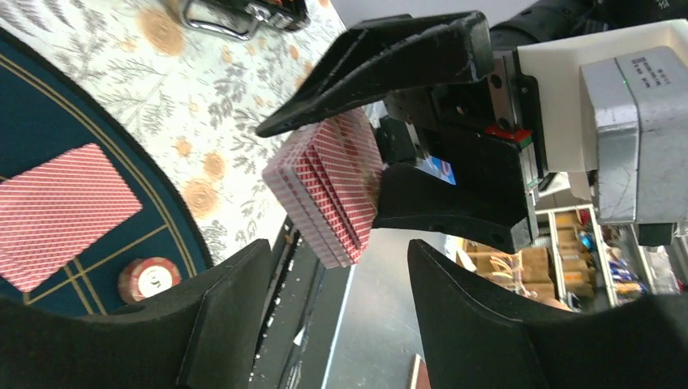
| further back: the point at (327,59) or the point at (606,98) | The point at (327,59). |
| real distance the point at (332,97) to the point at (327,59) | 1.6 inches. |
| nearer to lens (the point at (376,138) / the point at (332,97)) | The point at (332,97). |
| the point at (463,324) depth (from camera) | 3.2 inches. |
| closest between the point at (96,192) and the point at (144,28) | The point at (96,192). |
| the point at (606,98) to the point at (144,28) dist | 15.0 inches. |
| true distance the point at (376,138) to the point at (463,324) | 19.1 inches. |
